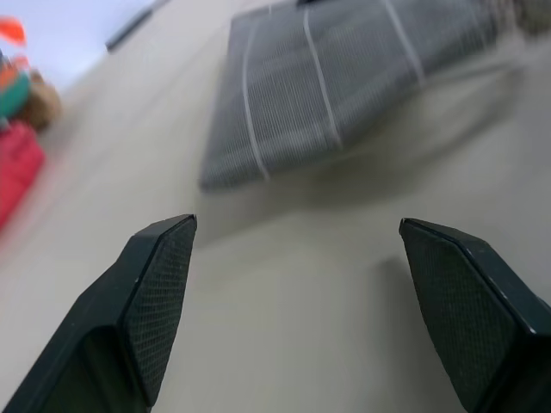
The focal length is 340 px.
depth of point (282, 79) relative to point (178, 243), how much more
approx. 0.058 m
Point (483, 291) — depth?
approx. 0.063 m
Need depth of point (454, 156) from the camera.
approx. 0.122 m
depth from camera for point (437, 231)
approx. 0.083 m
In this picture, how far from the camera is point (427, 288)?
approx. 0.085 m
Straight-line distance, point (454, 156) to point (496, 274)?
approx. 0.069 m
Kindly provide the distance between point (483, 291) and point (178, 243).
approx. 0.067 m
